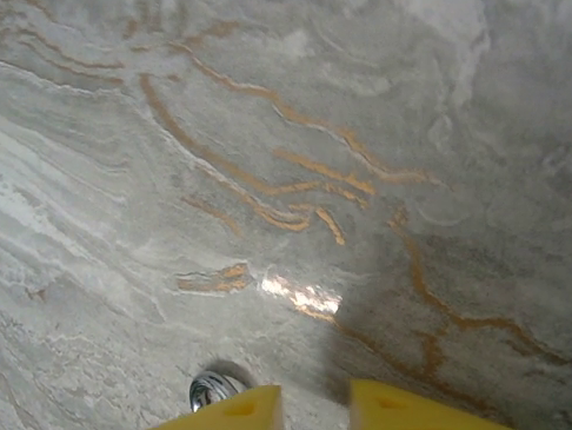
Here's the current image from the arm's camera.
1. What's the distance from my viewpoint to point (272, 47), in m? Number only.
0.089
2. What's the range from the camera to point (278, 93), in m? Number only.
0.090
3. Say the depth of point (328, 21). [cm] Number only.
8.2
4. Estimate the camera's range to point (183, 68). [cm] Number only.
10.2
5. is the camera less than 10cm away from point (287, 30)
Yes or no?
yes
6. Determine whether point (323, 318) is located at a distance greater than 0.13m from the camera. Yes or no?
no
